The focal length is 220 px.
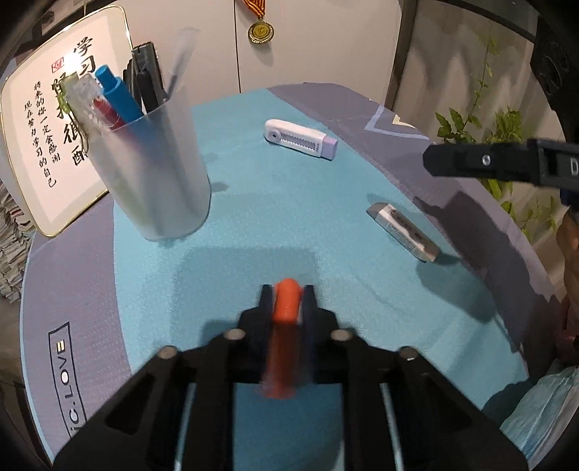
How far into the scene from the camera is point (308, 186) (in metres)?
0.182

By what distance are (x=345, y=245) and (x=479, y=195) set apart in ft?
0.669

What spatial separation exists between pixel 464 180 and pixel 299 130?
20.9cm

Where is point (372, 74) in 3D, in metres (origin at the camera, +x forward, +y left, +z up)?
(0.566, -0.278, 0.546)

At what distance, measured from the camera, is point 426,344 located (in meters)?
0.106

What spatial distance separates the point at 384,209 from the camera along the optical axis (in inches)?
6.18

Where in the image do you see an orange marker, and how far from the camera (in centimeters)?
[286, 308], 10.8 centimeters

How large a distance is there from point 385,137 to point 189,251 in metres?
0.254

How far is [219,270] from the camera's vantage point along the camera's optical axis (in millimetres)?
136

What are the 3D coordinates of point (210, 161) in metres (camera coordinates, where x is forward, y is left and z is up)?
(0.202, 0.080, 0.074)

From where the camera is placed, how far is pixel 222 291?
0.420 ft

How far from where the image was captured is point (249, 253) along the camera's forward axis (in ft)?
0.473

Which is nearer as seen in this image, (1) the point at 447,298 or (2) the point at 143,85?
(2) the point at 143,85

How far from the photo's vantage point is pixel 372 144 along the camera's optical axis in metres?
0.228

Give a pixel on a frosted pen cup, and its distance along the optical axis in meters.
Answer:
(152,174), 0.102 meters

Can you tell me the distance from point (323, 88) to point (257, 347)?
0.427 metres

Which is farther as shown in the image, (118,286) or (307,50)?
(307,50)

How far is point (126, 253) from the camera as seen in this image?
14.0cm

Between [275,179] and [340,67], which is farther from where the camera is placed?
[340,67]
